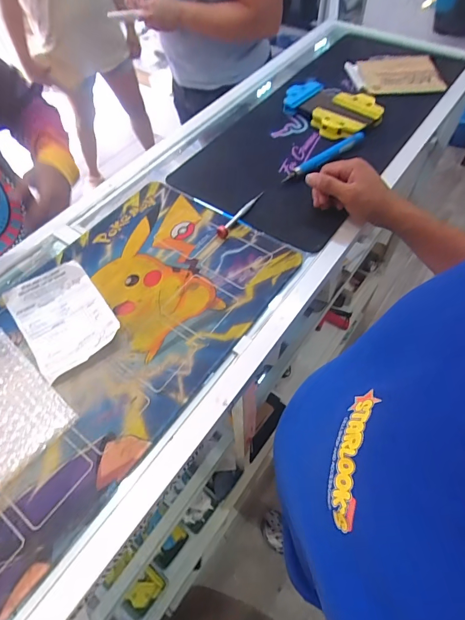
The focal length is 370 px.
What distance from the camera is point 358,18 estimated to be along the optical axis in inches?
53.26

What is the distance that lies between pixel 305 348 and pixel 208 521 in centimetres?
57.0

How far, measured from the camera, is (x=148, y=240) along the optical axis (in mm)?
558

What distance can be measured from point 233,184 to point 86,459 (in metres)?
0.553

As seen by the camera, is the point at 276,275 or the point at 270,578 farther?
the point at 270,578

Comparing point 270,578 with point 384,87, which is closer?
point 384,87

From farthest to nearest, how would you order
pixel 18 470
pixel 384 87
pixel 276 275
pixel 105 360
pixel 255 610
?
pixel 255 610, pixel 384 87, pixel 276 275, pixel 105 360, pixel 18 470

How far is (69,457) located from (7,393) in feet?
0.334

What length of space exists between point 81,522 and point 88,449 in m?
0.067

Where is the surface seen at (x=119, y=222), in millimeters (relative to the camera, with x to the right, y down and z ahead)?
(-176, -137, 579)

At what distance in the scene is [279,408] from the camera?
1151mm

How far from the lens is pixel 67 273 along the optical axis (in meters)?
0.504

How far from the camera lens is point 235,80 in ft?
4.420

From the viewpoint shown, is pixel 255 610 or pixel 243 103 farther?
pixel 255 610

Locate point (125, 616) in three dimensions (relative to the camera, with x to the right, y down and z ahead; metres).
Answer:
(-0.249, 0.712, 0.866)

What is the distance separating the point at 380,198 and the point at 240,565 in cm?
120.0

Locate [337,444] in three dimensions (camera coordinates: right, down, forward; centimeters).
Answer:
(7.3, 9.4, 26.0)

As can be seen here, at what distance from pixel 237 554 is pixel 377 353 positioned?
1.161 metres

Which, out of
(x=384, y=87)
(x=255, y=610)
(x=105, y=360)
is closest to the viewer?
(x=105, y=360)

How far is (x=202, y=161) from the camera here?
2.188 feet

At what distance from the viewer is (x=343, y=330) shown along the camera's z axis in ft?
4.304

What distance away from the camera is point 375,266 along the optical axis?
1.355m

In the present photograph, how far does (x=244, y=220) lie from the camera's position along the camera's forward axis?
562 mm
